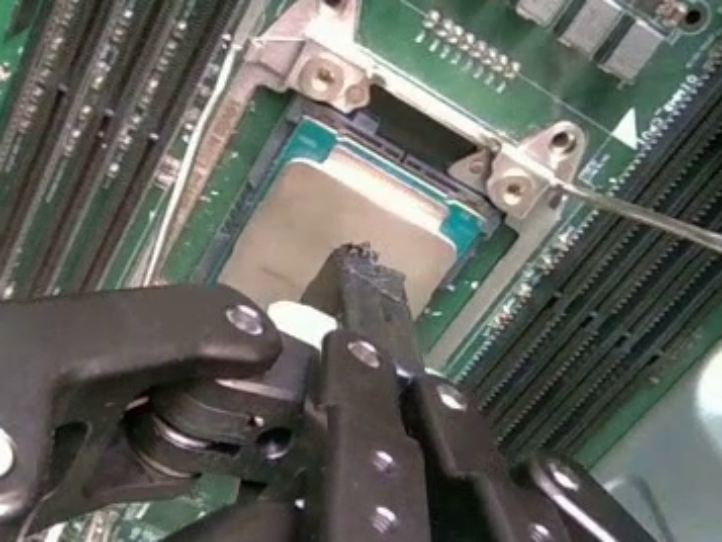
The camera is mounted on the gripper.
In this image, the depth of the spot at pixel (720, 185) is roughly 178 mm.
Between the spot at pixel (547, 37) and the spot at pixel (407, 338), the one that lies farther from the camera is the spot at pixel (547, 37).
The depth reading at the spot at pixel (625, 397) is 202 mm.
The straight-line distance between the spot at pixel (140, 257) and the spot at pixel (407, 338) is 72 mm.
